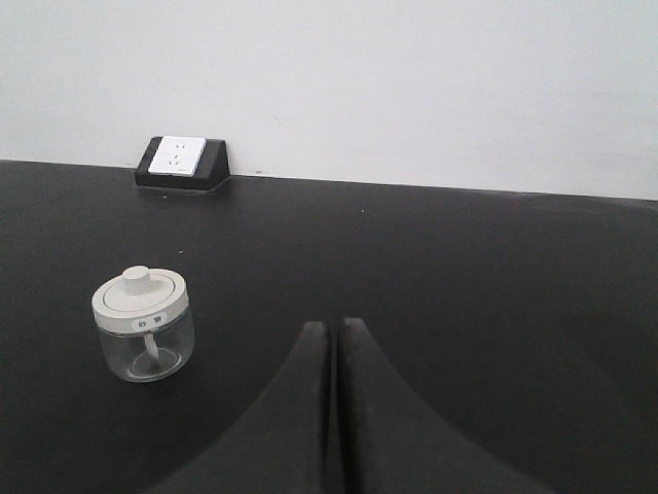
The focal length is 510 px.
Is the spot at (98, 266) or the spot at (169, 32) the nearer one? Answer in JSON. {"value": "spot at (98, 266)"}
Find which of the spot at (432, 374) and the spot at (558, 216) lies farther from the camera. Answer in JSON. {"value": "spot at (558, 216)"}
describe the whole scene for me a mostly empty black table sits in front of a plain white wall. on the left there's a small clear jar with a white lid, and behind it a white socket panel in a black housing. two dark gripper fingers come in from the bottom edge, close together and not holding anything visible.
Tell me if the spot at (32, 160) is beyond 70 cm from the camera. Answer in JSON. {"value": true}
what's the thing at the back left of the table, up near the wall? a power outlet in a black housing
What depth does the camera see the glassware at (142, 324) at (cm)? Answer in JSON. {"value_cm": 43.4}
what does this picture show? a dark tabletop against a white wall, with a clear white-lidded jar and a power outlet on it, and a dark gripper reaching in from the bottom.
